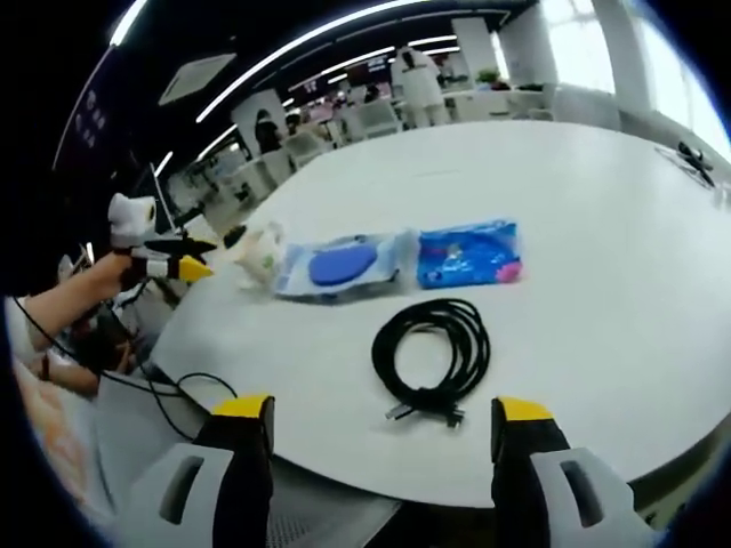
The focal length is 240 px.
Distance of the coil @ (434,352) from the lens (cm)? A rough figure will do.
22 centimeters
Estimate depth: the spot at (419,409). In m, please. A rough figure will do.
0.17 meters
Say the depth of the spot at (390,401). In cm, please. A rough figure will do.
20 centimeters
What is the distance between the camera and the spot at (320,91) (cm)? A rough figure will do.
254 centimeters
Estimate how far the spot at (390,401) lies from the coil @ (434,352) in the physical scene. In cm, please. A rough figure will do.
6 centimeters
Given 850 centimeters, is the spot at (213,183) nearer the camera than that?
yes
